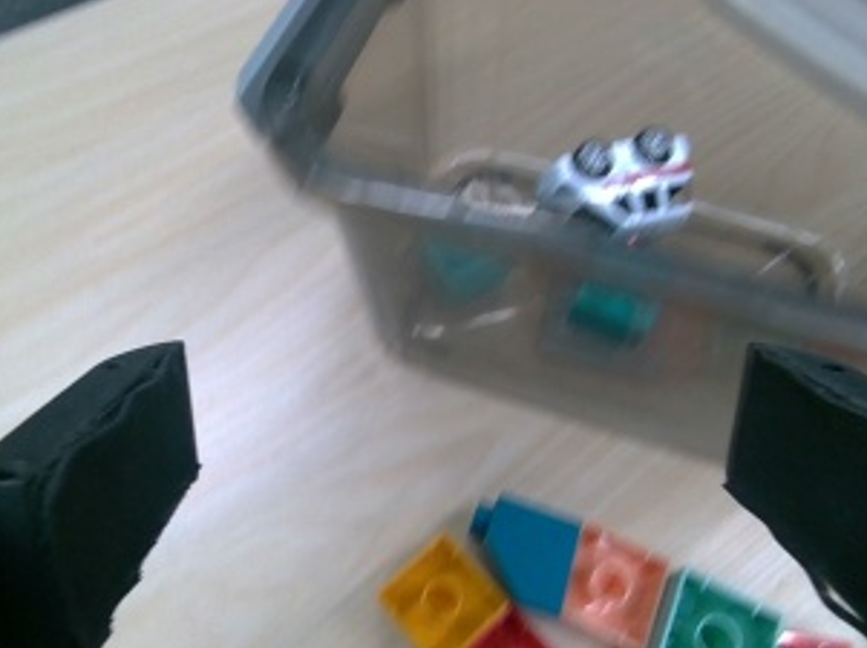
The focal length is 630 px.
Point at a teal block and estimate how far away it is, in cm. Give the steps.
Position in the image: (715, 629)
Edge pixels: (656, 622), (775, 645)
Size in pixels = sqrt((775 - 656)**2 + (645 - 622)**2) = 121 px
True size ~ 3.6 cm
Distance from the camera = focal length * true size / size in pixels = 630 * 3.6 / 121 = 18.7 cm
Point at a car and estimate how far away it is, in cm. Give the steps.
Position in the image: (617, 182)
Edge pixels: (537, 195), (691, 176)
Size in pixels = sqrt((691 - 537)**2 + (195 - 176)**2) = 155 px
True size ~ 6.4 cm
Distance from the camera = focal length * true size / size in pixels = 630 * 6.4 / 155 = 26.0 cm
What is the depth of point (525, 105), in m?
0.337
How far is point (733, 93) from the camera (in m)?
0.343
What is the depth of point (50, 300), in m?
0.285
